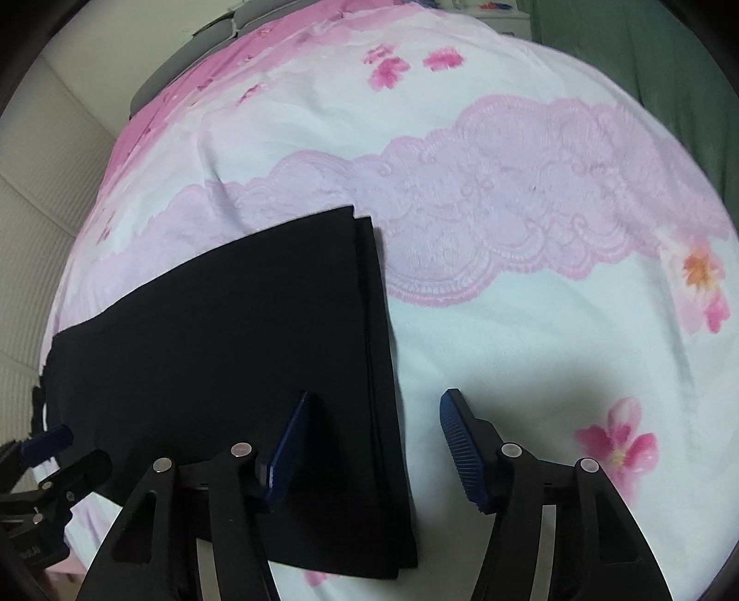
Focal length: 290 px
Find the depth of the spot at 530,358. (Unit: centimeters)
10.3 cm.
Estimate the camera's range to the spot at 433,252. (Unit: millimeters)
135 mm.
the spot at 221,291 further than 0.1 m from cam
Yes.
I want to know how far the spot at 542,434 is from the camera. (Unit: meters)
0.091 m.
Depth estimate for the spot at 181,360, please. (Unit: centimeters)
15.0 cm.
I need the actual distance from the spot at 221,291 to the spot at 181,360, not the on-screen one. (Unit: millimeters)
52 mm.
